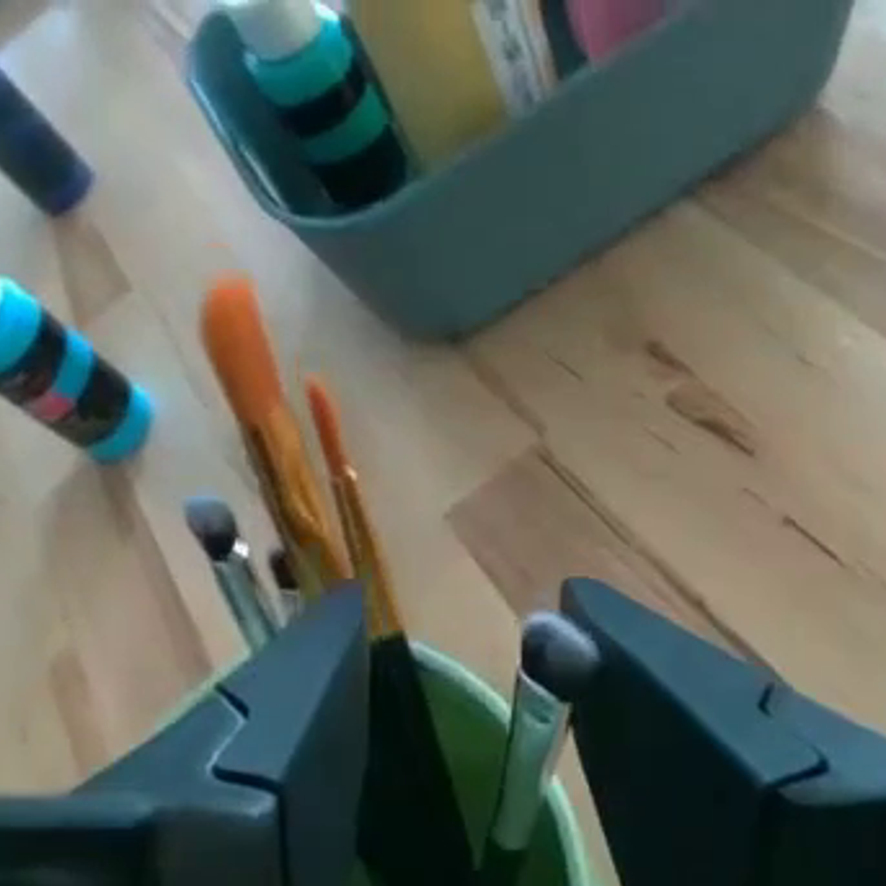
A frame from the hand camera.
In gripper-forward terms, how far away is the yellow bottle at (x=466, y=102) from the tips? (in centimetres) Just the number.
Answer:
15.6
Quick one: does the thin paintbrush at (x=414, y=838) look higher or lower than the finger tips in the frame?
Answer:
lower
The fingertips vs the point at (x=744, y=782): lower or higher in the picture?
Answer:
higher
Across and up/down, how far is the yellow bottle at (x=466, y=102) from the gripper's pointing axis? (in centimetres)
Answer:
right 0.8 / up 6.8
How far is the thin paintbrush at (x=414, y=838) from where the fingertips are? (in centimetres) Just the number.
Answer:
3.8
